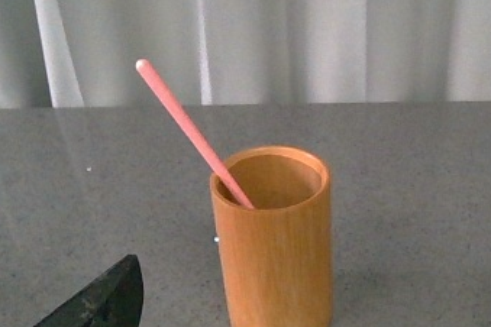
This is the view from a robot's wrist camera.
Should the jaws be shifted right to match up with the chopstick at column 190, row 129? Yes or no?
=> no
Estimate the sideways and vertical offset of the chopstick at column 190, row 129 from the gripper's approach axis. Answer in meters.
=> 0.090 meters left and 0.101 meters down
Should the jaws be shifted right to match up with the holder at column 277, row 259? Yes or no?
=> no
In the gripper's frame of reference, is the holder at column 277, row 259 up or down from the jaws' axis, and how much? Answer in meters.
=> 0.174 meters down
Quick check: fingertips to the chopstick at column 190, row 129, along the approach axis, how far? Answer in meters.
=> about 0.237 meters
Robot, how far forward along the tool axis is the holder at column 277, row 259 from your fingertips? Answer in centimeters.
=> about 20.0 centimeters
